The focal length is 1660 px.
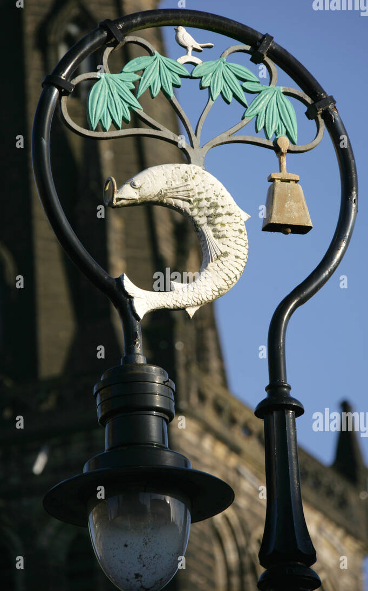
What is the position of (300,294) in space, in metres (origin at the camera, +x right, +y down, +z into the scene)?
(0.53, 0.00, 7.51)

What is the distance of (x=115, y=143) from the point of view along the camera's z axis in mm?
44404

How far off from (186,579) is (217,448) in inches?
162

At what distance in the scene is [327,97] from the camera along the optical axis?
802cm

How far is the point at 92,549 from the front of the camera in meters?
37.4

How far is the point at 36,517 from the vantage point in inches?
1528

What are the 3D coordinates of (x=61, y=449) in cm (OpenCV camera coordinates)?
(-287, 361, 3891)

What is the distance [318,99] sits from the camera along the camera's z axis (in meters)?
8.03

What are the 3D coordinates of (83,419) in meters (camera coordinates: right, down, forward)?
(-2.34, 2.89, 38.76)

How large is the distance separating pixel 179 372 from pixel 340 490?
9.42m

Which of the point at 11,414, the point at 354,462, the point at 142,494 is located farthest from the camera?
the point at 354,462

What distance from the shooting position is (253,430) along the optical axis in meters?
41.6

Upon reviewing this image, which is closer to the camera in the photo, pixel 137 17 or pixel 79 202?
pixel 137 17

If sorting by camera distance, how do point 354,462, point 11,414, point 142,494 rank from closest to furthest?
point 142,494
point 11,414
point 354,462

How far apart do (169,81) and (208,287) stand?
1081mm

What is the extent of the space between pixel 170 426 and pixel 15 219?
9.40 metres

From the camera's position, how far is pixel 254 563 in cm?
4058

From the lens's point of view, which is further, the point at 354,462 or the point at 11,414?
the point at 354,462

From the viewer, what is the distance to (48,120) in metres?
7.48

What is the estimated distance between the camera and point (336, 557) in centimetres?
4570

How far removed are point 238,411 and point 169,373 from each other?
3541mm

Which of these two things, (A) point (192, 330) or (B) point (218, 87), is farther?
(A) point (192, 330)

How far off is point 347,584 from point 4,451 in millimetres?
12030
